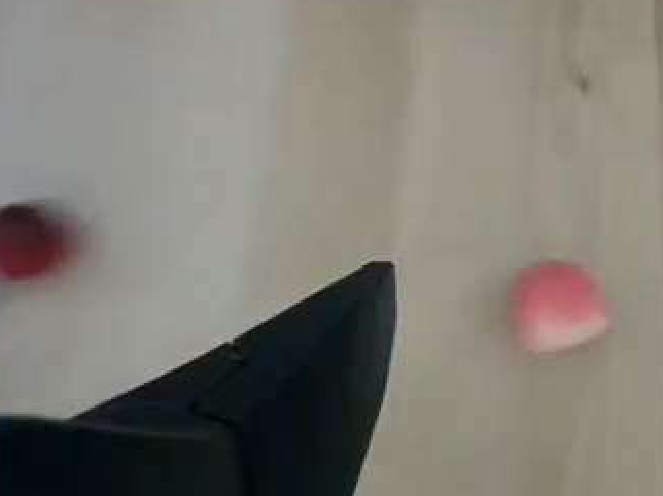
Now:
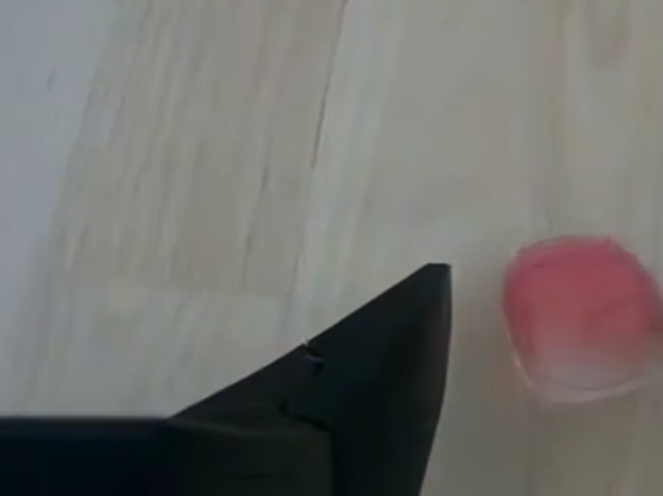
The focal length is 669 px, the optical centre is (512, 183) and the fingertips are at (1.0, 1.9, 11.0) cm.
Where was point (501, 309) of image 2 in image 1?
[507, 305]
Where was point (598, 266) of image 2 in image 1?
[564, 276]
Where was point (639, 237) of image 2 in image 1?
[587, 258]
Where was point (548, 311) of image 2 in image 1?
[536, 304]
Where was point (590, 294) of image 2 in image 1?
[559, 293]
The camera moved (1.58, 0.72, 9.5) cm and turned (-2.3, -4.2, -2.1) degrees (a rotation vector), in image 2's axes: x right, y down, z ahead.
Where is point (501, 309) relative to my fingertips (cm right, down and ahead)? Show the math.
In image 1: (507, 305)
Lens distortion: small
With the camera's turn undone = (507, 305) rotated by (2.3, 4.2, 2.1) degrees = (552, 278)
Shift in x = 552 − 501 = 51 px
Pixels from centre = 552 − 512 = 40 px
Depth = (focal length × move right − pixels from centre × move ahead) / shift = (669 × 1.58 − 40 × 9.5) / 51 = (1057.02 − 380) / 51 = 677.02 / 51 = 13.3 cm
Right of the camera = (x − centre x) × depth / focal length = (501 − 512) × 13.3 / 669 = -0.2 cm
Down from the camera = (y − centre y) × depth / focal length = (309 − 183) × 13.3 / 669 = 2.5 cm
From the fingertips = (right, down, depth) − fingertips = (-0.2, 2.5, 13.3) − (1.0, 1.9, 11.0) = (-1.2, 0.6, 2.3) cm
Between the fingers? no
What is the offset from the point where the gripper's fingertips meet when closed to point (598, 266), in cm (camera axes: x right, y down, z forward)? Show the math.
In image 1: (564, 276)
Lens distortion: small
With the camera's turn undone = (564, 276) rotated by (2.3, 4.2, 2.1) degrees = (610, 252)
Shift in y = 252 − 266 = -14 px
Pixels from centre = 252 − 183 = 69 px
Depth = (focal length × move down − pixels from centre × move ahead) / shift = (669 × 0.72 − 69 × 9.5) / (-14) = (481.68 − 655.5) / (-14) = -173.82 / (-14) = 12.4 cm
Right of the camera = (x − centre x) × depth / focal length = (598 − 512) × 12.4 / 669 = 1.6 cm
Down from the camera = (y − centre y) × depth / focal length = (266 − 183) × 12.4 / 669 = 1.5 cm
From the fingertips = (right, down, depth) − fingertips = (1.6, 1.5, 12.4) − (1.0, 1.9, 11.0) = (0.6, -0.4, 1.4) cm
Between the fingers? maybe
